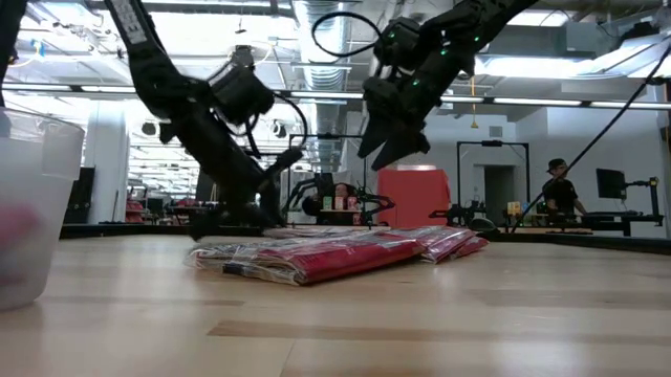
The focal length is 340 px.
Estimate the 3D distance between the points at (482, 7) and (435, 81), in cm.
11.5
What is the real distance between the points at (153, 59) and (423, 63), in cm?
36.5
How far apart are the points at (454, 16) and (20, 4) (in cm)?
55.1
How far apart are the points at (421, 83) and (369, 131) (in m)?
0.103
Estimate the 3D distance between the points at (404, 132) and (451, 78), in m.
0.106
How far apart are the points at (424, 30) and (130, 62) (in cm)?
40.3
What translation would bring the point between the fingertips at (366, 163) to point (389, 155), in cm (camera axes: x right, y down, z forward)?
3.9, -1.5, 1.9
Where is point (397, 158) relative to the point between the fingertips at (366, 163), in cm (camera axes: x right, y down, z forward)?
5.2, -1.0, 1.6
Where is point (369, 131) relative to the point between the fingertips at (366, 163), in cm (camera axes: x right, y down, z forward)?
0.2, -4.5, -3.4
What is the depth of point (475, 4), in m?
0.473
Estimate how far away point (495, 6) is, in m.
0.472
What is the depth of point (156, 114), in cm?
45.6
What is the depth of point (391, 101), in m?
0.438
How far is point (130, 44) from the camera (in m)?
0.424
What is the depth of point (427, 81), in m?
0.496
